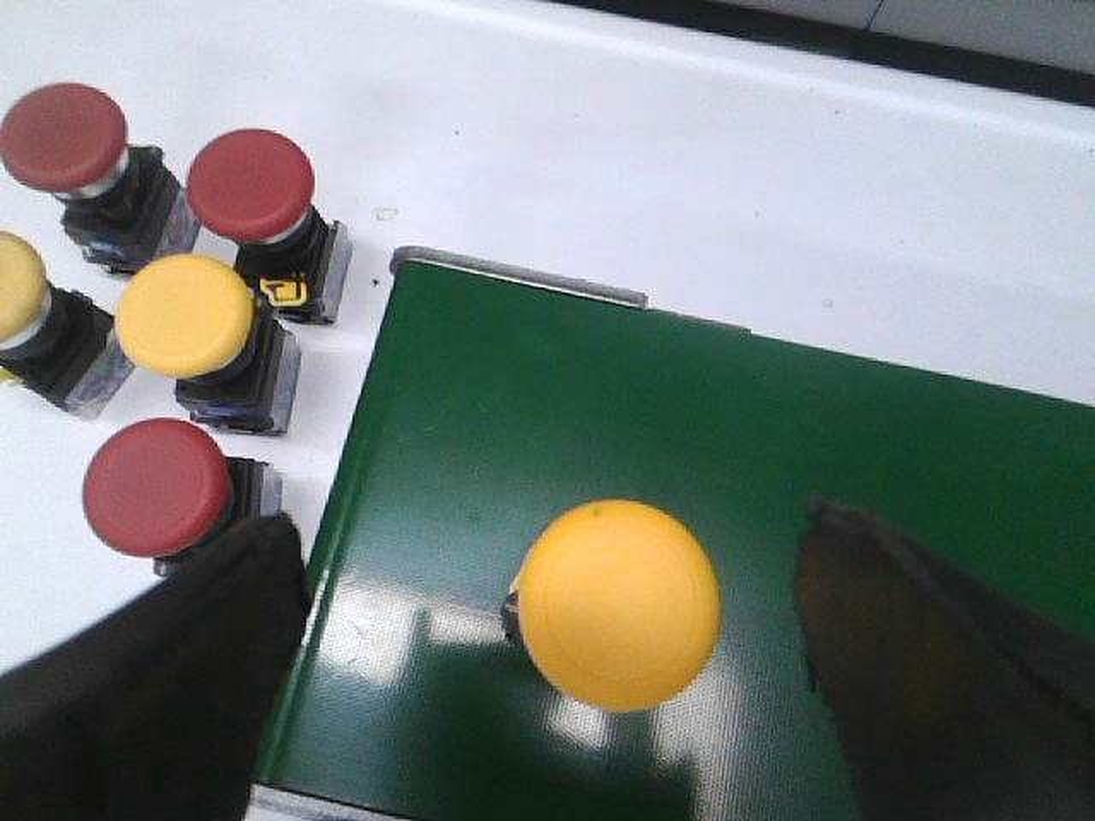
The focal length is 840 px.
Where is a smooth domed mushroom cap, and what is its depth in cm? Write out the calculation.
Position in the image: (616, 602)
Edge pixels: (526, 556), (712, 653)
Apparent size = sqrt((712 - 526)**2 + (653 - 556)**2) = 210 px
True size ~ 4.0 cm
Distance from the camera = focal length * true size / apparent size = 840 * 4.0 / 210 = 16.0 cm
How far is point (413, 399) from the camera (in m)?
0.24
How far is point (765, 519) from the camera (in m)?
0.24
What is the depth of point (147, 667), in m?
0.07
